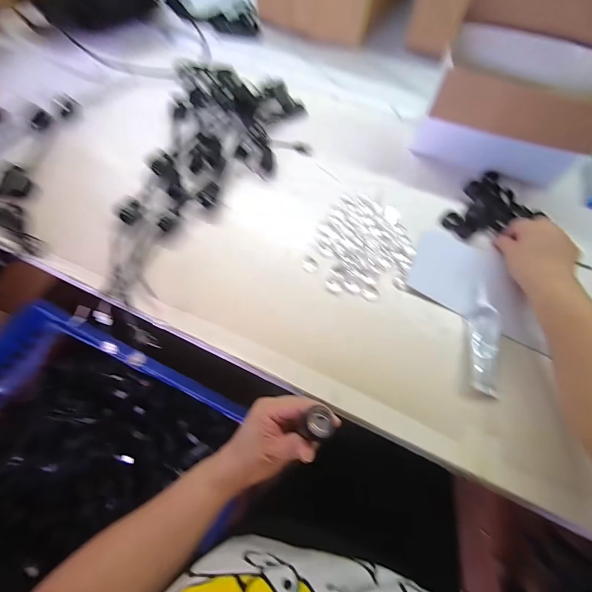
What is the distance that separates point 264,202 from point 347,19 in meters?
0.522

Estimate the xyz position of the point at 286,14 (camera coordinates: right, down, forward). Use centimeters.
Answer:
(-2.1, -63.9, 69.6)

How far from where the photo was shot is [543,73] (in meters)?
0.414

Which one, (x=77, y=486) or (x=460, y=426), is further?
(x=77, y=486)

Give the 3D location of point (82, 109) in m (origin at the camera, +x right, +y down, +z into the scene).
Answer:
(-0.386, -0.337, 0.555)

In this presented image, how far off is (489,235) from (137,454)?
2.687 ft

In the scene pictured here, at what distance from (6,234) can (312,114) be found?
525mm

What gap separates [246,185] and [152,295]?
22.6 cm

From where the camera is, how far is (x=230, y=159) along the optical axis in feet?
1.642

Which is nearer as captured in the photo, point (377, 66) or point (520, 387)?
point (520, 387)

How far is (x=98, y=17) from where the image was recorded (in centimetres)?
62.2

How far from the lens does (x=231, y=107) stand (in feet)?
1.809

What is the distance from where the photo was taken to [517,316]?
0.386 m

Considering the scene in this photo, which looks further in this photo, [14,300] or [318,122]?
[14,300]

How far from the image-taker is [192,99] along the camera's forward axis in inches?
22.40

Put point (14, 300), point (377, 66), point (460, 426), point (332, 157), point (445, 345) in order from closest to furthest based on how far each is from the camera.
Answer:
point (460, 426)
point (445, 345)
point (332, 157)
point (377, 66)
point (14, 300)

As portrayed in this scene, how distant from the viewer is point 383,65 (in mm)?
672

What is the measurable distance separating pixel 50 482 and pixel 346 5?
1207mm

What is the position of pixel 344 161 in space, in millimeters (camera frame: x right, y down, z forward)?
(82, -230, 525)

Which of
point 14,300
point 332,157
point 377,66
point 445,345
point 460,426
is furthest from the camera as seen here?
point 14,300

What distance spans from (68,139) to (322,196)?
17.40 inches

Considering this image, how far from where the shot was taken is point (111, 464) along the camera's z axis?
0.690m

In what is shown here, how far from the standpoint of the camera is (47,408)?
70.6 cm
